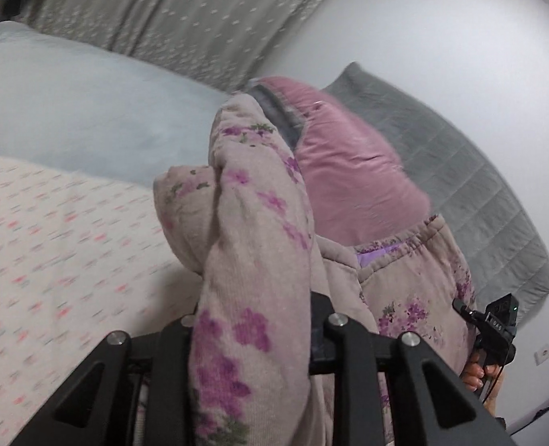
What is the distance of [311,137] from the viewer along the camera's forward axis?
63.6 centimetres

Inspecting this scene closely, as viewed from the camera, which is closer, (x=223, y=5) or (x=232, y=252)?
(x=232, y=252)

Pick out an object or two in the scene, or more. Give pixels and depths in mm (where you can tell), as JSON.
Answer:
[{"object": "grey dotted curtain", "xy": [193, 11], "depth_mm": 1285}, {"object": "grey quilted blanket", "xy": [474, 184], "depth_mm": 839}, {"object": "garment", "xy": [413, 280]}, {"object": "pink pillow", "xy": [353, 168], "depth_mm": 619}, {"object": "cherry-print bed sheet", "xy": [52, 248]}, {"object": "pale blue cover", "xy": [72, 99], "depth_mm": 404}]

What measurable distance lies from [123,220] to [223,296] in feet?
1.13

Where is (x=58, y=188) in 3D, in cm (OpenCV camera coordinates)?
(-33.8, -5.2, 27.5)

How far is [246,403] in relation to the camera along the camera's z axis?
2.20 inches

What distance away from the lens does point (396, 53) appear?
1300mm

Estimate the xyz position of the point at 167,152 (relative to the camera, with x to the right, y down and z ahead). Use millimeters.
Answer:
(-251, -166, 528)

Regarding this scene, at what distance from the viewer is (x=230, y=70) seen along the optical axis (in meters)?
1.89

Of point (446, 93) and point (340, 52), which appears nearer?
point (446, 93)

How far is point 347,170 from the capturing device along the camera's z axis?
617 mm

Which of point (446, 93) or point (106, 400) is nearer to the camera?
point (106, 400)

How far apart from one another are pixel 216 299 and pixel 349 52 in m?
2.12

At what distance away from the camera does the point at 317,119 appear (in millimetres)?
637

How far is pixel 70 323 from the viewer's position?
19.1 cm

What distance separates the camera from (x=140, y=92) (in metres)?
0.64

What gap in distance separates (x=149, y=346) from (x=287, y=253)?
2.33 inches

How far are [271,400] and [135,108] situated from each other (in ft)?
2.41
